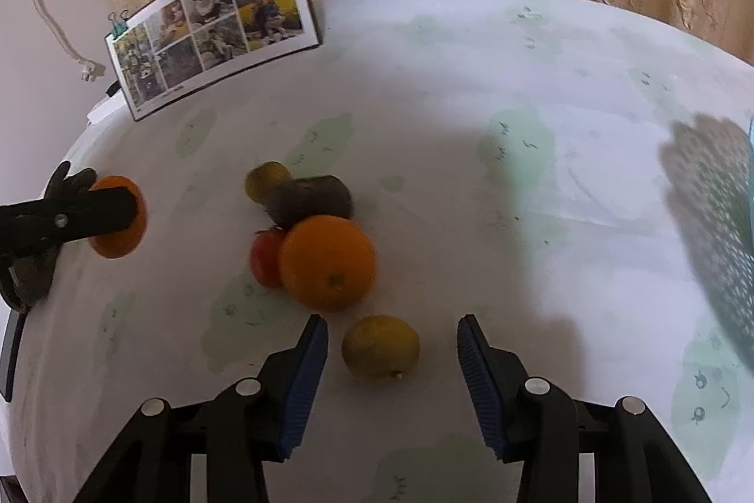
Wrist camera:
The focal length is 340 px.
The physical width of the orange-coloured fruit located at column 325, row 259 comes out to 38 mm.
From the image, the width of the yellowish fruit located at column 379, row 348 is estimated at 28 mm.
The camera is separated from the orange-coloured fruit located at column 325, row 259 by 122 mm.
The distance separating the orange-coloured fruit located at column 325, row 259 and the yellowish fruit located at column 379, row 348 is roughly 38 mm.
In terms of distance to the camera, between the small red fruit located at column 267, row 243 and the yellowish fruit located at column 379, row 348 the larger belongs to the small red fruit.
